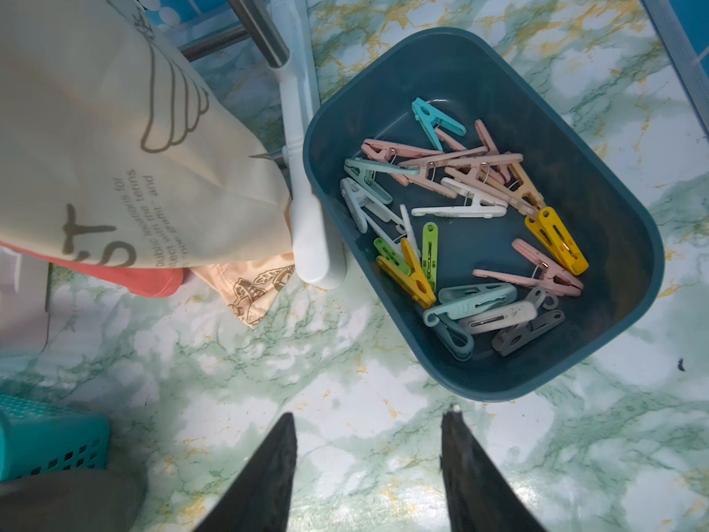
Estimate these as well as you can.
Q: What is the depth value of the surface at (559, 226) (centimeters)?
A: 22.0 cm.
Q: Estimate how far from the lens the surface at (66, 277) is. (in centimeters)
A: 36.4 cm.
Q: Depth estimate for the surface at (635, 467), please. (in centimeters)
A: 21.0 cm.
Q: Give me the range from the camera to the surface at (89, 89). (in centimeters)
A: 11.8 cm.
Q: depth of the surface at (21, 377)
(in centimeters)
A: 34.8 cm.
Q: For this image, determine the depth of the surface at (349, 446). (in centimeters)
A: 25.6 cm.
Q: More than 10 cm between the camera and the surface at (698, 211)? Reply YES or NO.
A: YES.
